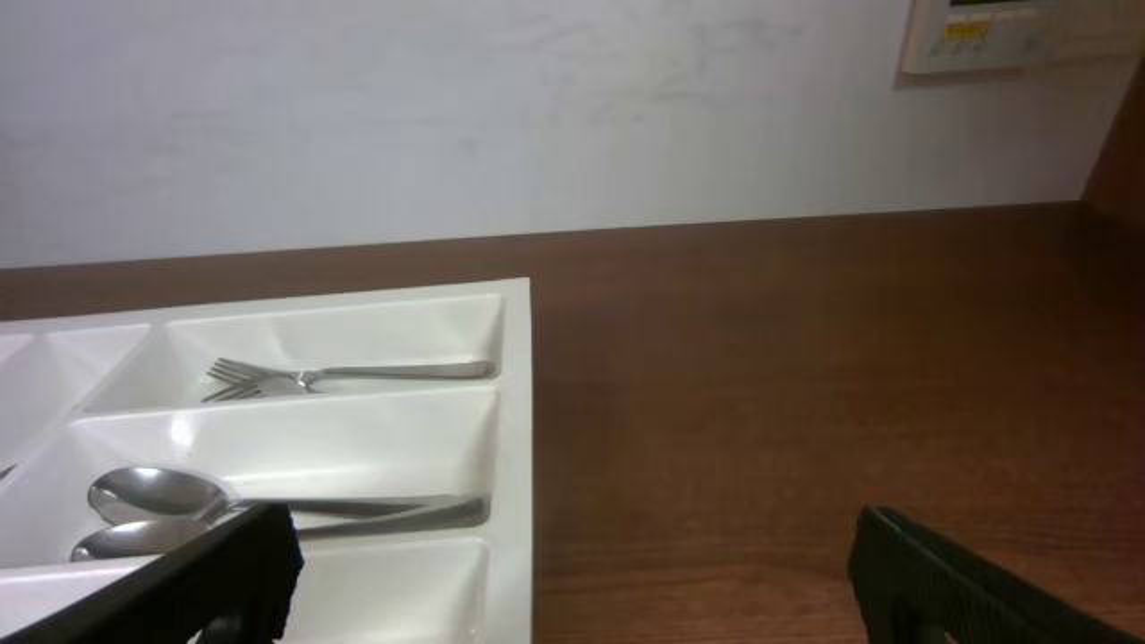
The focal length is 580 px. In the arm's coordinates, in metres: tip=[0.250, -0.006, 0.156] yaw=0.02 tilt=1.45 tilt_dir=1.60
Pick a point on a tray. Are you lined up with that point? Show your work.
Tray: pixel (104, 383)
Going straight down, the gripper lands: below the picture
Error right in the picture ≈ -0.298 m
Error up in the picture ≈ 0.218 m
Picture right, in the arm's axes = (cos(yaw), sin(yaw)) = (cos(0.02), sin(0.02)) = (1.000, 0.020)
Picture up, in the arm's axes = (-sin(yaw), cos(yaw)) = (-0.020, 1.000)
Move = error right * picture right + error up * picture up = -0.298 * (1.000, 0.020) + 0.218 * (-0.020, 1.000) = (-0.302, 0.212) m
Target = tip + move = (0.250, -0.006) + (-0.302, 0.212) = (-0.052, 0.206) m
Distance to move = sqrt((-0.302)^2 + 0.212^2) = 0.369 m
Lined up (within 0.02 m)? 0.369 >= 0.02, so no
